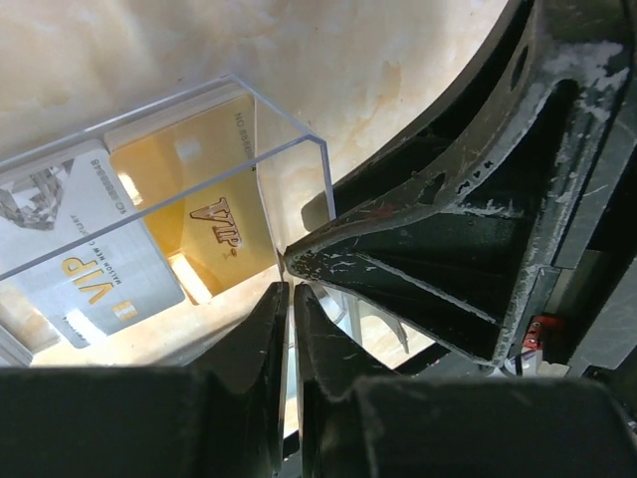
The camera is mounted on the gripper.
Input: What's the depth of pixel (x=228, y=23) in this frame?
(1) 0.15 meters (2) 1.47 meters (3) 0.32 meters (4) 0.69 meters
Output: 1
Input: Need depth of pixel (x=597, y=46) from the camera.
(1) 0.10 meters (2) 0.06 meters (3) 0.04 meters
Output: 2
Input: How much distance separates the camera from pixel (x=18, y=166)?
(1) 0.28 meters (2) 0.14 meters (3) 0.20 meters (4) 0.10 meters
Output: 2
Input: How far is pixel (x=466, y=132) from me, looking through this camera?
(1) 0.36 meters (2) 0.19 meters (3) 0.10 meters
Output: 3
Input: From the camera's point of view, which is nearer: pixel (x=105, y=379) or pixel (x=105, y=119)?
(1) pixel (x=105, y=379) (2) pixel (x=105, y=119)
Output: 1
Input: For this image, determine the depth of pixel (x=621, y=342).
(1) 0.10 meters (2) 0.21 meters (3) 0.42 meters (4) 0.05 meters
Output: 1
